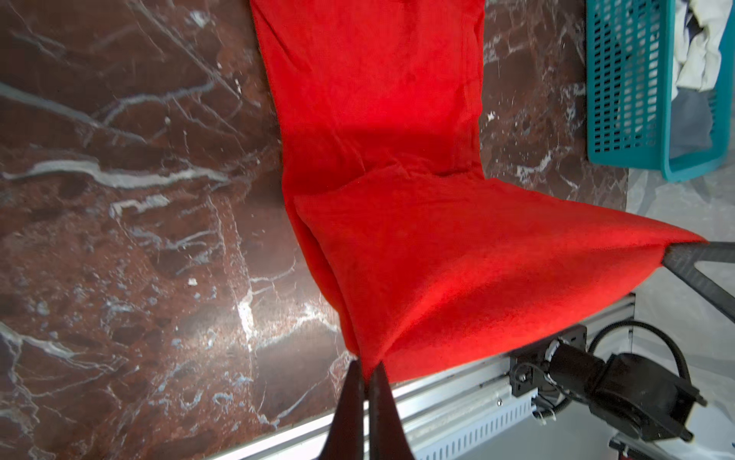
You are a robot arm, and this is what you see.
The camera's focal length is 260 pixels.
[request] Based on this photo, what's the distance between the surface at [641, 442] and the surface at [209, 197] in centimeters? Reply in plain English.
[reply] Roughly 90.1 centimetres.
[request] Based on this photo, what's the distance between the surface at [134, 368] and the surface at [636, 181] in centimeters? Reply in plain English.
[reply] Roughly 82.8 centimetres.
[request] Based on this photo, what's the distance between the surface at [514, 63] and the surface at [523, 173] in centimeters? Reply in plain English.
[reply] Roughly 14.2 centimetres.
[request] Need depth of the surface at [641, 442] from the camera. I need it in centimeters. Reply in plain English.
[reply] It's roughly 54.1 centimetres from the lens.
